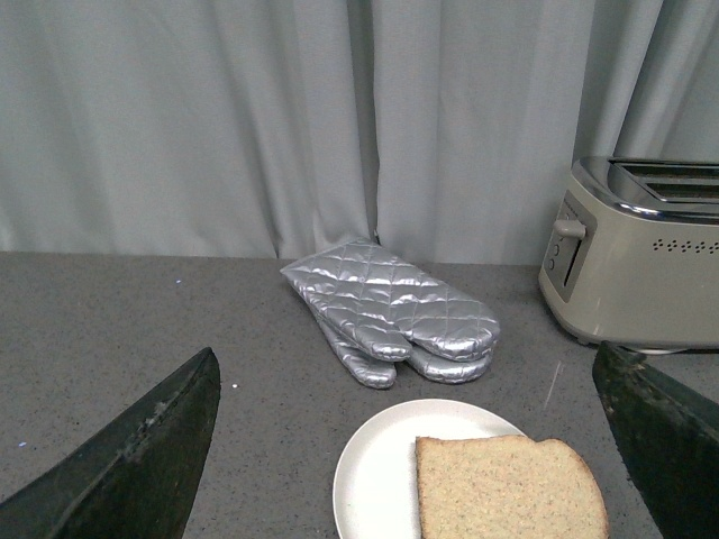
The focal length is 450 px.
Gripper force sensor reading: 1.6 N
Distance of pixel (147, 198) from the lens?
64 cm.

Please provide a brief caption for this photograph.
Bread, oven mitts and a toaster on a table

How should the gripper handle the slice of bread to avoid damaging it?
Grip gently, without squeezing

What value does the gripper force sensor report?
The gripper force sensor reports 1.6 N.

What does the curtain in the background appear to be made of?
Woven fabric

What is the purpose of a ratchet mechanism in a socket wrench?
It allows the wrench to turn a fastener in one direction while swinging back freely in the other.

